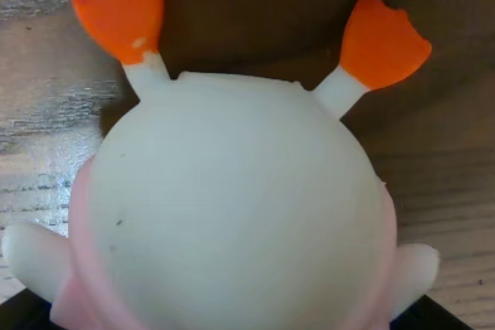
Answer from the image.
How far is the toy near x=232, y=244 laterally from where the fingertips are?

0.1 cm right.

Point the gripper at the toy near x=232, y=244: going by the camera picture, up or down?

Up.

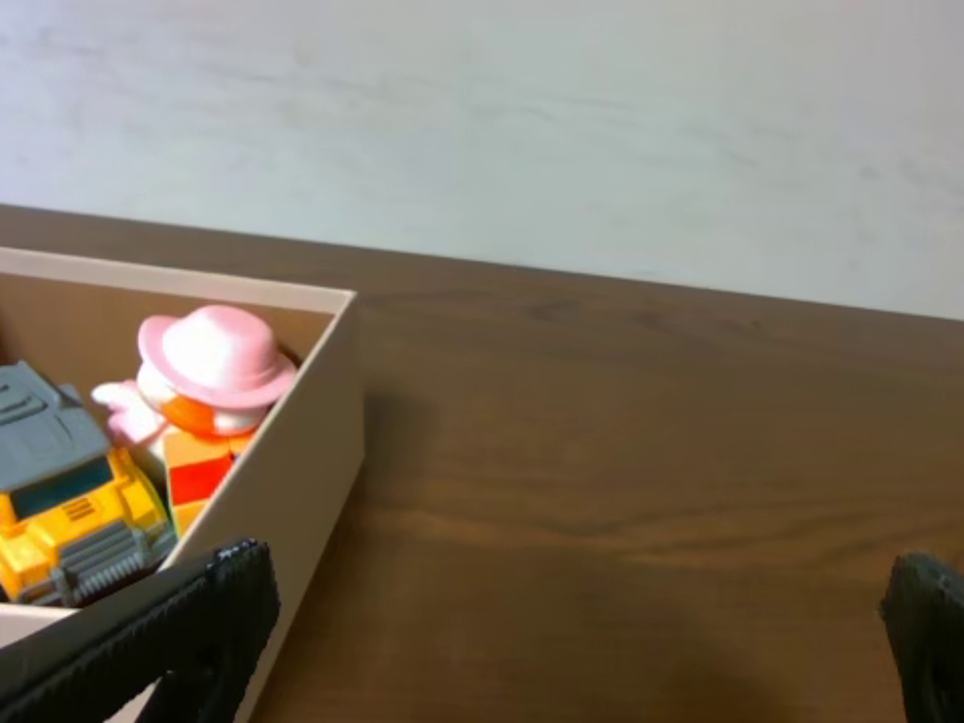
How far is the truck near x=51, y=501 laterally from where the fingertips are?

19.2 cm left.

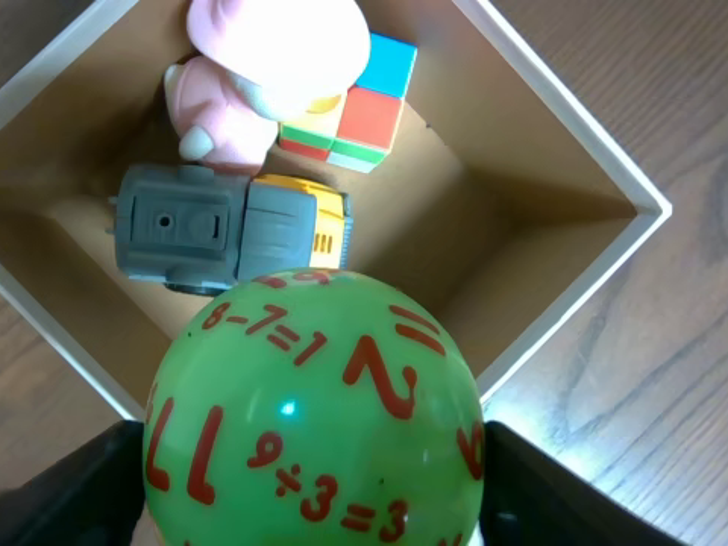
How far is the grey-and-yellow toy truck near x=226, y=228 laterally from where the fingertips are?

2.9 cm left.

